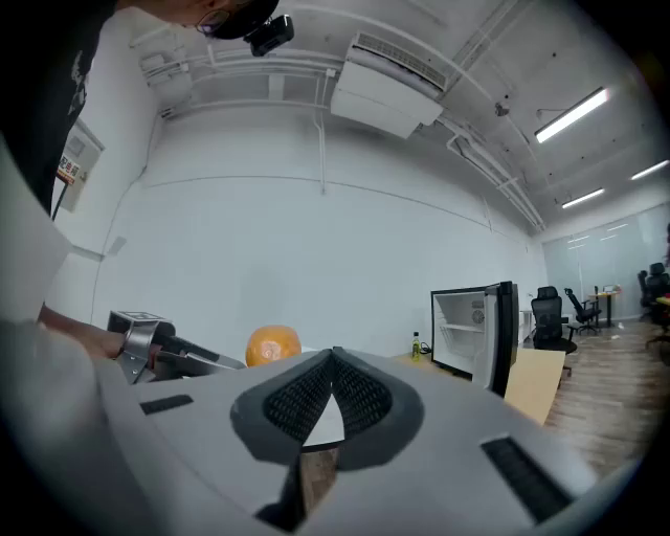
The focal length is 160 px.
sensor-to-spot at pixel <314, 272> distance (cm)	97
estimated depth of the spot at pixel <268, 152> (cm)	102
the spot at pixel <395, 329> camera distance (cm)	106
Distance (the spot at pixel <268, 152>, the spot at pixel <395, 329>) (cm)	165
